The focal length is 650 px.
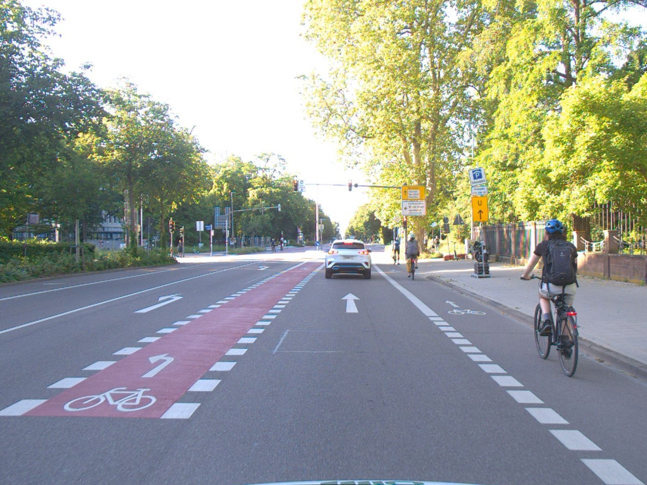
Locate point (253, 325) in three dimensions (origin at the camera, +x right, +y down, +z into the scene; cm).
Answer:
(-120, 137, 1128)

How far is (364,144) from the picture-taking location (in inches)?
2079

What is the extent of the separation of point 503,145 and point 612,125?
11019 mm

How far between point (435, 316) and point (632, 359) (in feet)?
16.8

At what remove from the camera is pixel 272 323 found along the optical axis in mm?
11713

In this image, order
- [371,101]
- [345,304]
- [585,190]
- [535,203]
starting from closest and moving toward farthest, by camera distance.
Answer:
[345,304], [585,190], [535,203], [371,101]

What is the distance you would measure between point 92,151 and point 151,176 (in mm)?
4492

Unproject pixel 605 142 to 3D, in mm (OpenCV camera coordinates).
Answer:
(8897, -3007, 20359)

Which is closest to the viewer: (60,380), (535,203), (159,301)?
(60,380)

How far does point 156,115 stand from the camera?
3948 cm

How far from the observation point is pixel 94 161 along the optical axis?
39.2m

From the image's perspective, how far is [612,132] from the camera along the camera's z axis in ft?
64.7

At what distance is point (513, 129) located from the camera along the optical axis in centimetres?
3086

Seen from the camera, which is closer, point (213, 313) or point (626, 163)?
point (213, 313)

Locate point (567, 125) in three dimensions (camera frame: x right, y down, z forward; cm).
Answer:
(786, -360, 2087)

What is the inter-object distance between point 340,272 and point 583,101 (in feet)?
35.2

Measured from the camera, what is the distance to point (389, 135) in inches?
2029

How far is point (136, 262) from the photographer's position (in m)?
40.8

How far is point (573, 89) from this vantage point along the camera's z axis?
66.4 ft

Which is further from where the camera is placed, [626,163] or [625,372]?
[626,163]

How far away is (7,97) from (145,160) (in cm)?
1697

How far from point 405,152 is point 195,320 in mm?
43571

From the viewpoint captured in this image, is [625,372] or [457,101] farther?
[457,101]
